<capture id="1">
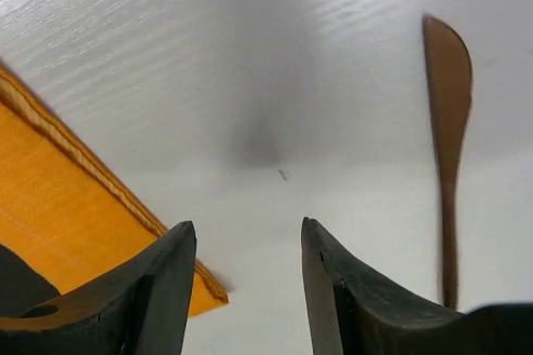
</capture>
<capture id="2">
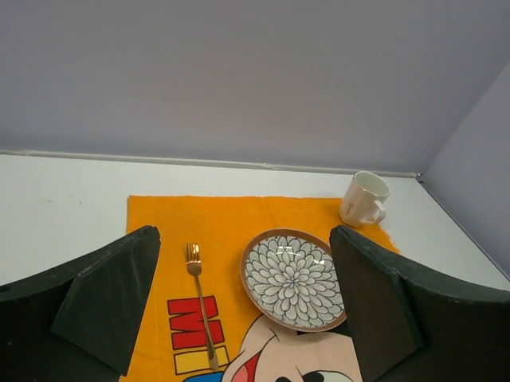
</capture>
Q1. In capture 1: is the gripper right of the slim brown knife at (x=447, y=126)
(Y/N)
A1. N.

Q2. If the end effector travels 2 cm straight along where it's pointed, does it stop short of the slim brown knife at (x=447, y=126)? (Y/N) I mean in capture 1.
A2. Y.

